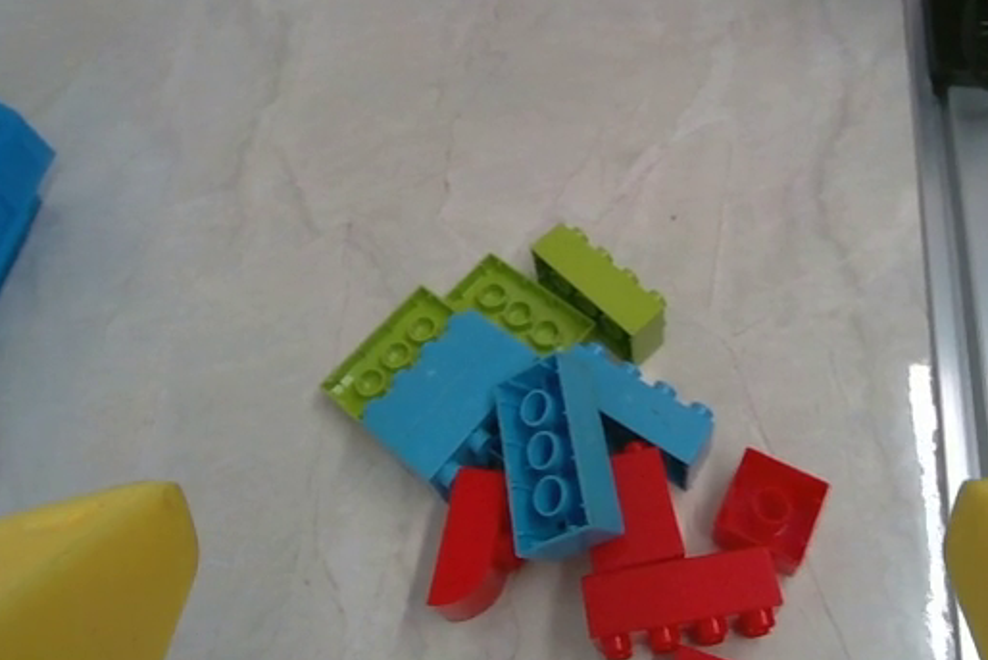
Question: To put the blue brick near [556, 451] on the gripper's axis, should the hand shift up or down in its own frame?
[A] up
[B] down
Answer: B

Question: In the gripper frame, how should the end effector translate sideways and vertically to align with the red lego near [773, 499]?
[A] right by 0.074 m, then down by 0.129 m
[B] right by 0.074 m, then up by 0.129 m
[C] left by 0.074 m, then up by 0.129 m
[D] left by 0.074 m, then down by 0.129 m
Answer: A

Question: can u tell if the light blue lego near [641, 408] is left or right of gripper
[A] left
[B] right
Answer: B

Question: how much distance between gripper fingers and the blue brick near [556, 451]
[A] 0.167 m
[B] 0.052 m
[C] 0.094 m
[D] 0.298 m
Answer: A

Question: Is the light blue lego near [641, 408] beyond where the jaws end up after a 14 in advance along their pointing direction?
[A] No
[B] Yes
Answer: A

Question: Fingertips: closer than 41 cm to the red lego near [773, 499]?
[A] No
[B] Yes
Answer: B

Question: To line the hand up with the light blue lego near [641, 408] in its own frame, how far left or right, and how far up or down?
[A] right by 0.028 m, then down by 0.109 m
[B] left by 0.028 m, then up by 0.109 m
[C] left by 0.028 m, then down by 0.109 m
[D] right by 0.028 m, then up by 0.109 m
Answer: A

